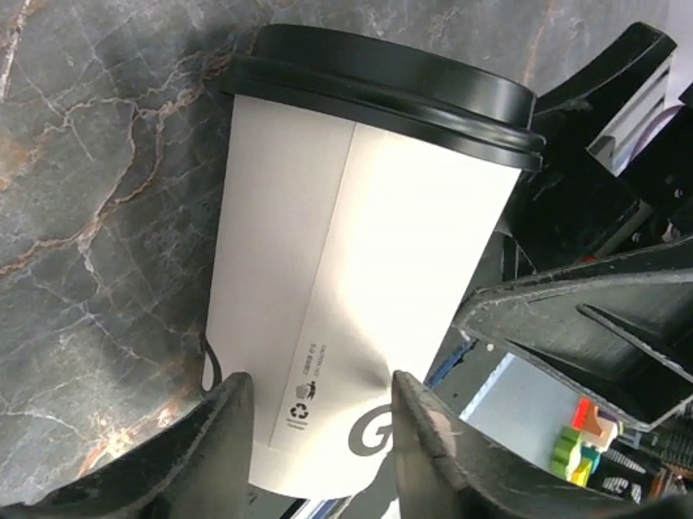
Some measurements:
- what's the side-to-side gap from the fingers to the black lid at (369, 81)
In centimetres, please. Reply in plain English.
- The sideways correction needed to align the end effector with the black lid at (369, 81) is 1.1 cm right.
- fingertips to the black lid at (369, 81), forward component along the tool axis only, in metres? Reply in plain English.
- The gripper's remaining advance to be level with the black lid at (369, 81) is 0.036 m.
